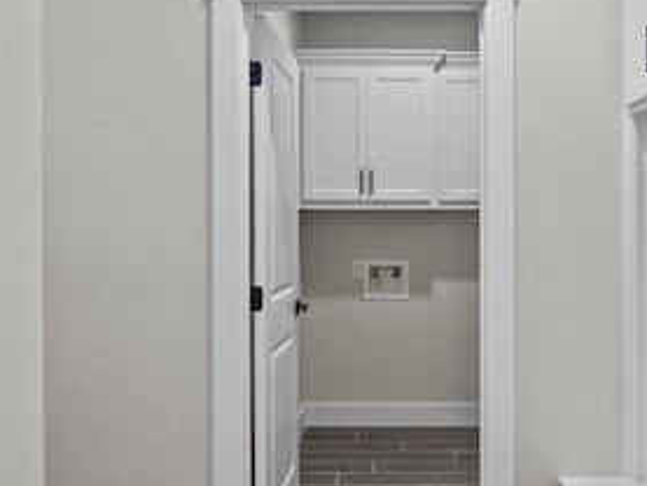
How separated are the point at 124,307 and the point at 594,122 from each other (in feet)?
5.30

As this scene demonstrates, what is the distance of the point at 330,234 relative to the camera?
5.89 metres

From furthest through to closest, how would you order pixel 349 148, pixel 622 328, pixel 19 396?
pixel 349 148, pixel 622 328, pixel 19 396

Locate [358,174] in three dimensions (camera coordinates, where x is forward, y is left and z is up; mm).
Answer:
(5604, -204, 392)

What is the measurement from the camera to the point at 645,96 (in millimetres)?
2709

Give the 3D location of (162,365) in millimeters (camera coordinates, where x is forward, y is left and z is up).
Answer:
(3224, 512, -394)

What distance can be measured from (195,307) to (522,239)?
1.07 metres

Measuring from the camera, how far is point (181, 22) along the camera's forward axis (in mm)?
3188

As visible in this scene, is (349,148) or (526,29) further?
(349,148)

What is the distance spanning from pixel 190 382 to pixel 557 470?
1214mm

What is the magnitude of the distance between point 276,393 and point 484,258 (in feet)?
3.18

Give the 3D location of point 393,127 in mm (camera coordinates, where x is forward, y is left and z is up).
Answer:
(5582, -402, 657)

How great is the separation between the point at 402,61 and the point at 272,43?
2.06 metres

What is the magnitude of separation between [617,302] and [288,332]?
1405 millimetres

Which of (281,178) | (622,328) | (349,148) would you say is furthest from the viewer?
(349,148)

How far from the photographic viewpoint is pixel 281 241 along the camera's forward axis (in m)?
3.81

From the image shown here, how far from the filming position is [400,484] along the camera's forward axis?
4572 mm

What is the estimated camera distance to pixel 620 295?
121 inches

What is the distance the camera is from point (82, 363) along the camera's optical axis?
324 centimetres

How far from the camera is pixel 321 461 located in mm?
5039

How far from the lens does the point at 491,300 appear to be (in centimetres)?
312

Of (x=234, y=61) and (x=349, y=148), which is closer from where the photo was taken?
(x=234, y=61)

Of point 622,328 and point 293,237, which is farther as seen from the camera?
point 293,237
